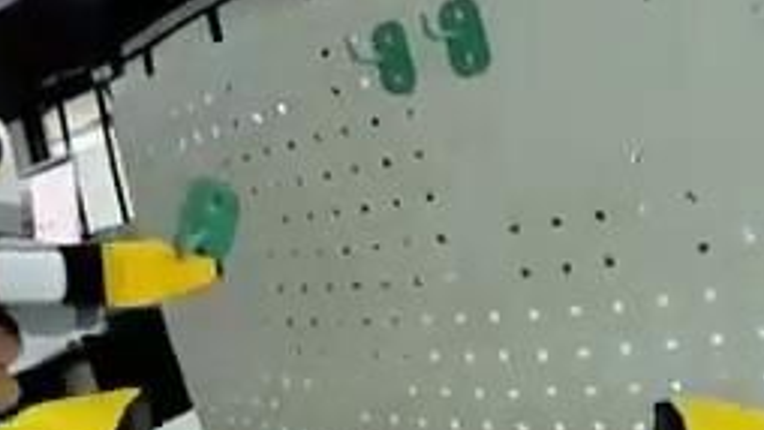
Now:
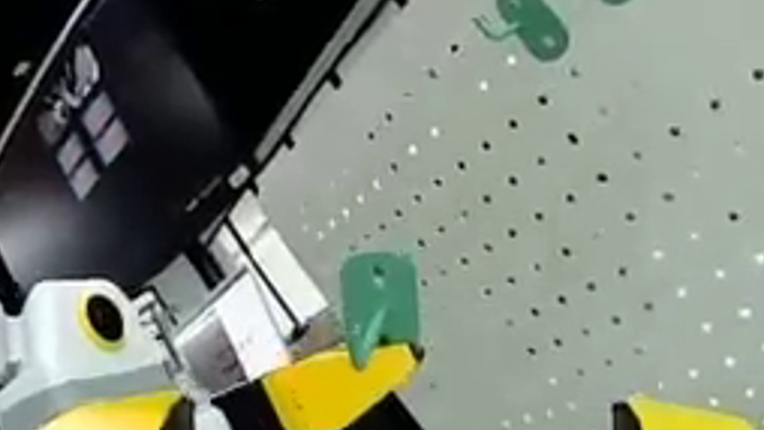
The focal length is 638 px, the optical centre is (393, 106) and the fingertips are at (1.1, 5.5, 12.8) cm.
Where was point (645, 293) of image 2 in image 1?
[397, 308]
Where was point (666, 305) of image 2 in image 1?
[409, 326]
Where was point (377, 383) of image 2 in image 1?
[181, 280]
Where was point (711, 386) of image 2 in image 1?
[424, 406]
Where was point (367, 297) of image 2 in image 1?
[201, 214]
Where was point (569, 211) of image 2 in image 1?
[361, 219]
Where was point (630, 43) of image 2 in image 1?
[463, 110]
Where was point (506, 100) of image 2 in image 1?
[347, 111]
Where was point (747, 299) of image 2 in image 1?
[475, 346]
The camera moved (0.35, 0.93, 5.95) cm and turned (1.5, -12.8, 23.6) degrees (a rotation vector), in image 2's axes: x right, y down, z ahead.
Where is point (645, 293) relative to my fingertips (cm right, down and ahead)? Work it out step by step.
Match in image 1: (397, 308)
Lens distortion: too large to triangulate
Depth ≈ 32.1 cm
Right of the camera ≈ 13.8 cm
Down from the camera ≈ 10.3 cm
From the fingertips = (right, down, depth) - fingertips = (13.8, 10.3, 32.1) - (1.1, 5.5, 12.8) = (12.7, 4.8, 19.3) cm
Between the fingers? no
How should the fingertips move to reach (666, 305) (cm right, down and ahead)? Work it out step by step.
Match in image 1: (409, 326)
Lens distortion: too large to triangulate
Depth ≈ 31.4 cm
Right of the camera ≈ 14.9 cm
Down from the camera ≈ 10.9 cm
From the fingertips = (right, down, depth) - fingertips = (14.9, 10.9, 31.4) - (1.1, 5.5, 12.8) = (13.8, 5.4, 18.6) cm
Between the fingers? no
